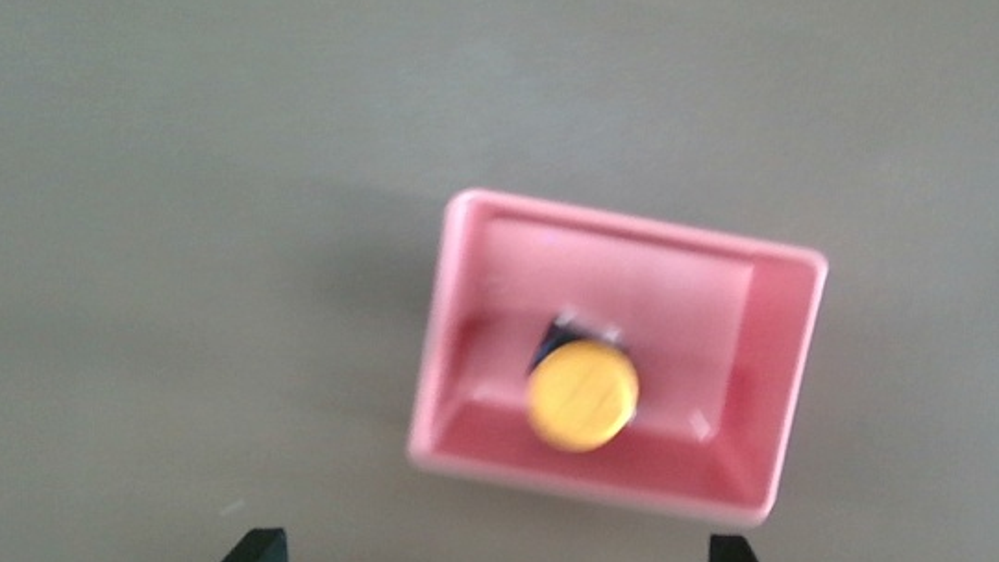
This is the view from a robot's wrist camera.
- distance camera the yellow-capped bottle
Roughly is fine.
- 26 cm.
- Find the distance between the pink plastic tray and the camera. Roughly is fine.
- 34 cm.
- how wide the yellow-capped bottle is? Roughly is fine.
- 4 cm.
